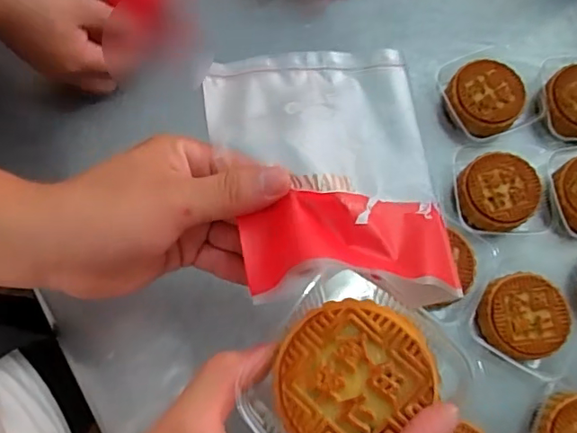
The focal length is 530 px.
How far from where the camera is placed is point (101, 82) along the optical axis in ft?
1.504

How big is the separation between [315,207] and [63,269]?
11.6 cm

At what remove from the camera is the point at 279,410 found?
0.217 m

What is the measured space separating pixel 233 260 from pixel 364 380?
9.9 centimetres

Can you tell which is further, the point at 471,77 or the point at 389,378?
the point at 471,77

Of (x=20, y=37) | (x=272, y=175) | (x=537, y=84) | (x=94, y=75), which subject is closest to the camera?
(x=272, y=175)

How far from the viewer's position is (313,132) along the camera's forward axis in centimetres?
25.5

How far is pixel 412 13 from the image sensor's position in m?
0.526

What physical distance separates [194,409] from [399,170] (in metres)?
0.148

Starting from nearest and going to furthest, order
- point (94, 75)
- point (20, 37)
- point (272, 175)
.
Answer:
point (272, 175)
point (20, 37)
point (94, 75)

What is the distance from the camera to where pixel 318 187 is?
0.790 ft

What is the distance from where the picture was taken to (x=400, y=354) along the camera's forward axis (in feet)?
0.715

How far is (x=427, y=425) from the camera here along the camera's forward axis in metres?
0.185

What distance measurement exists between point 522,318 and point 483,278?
4.3cm

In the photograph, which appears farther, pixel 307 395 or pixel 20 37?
pixel 20 37

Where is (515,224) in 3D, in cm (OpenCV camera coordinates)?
(19.0, 0.6, 44.4)

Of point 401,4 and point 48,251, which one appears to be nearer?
point 48,251

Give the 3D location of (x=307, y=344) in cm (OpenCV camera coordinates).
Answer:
(0.8, 5.4, 22.3)

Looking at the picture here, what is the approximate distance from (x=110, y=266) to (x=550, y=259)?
1.251 feet

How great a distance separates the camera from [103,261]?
23.2 centimetres

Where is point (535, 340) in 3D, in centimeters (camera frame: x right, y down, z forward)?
(19.3, 9.6, 41.4)

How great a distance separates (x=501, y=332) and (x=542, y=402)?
6.5 cm

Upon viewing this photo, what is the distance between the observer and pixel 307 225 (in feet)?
0.803
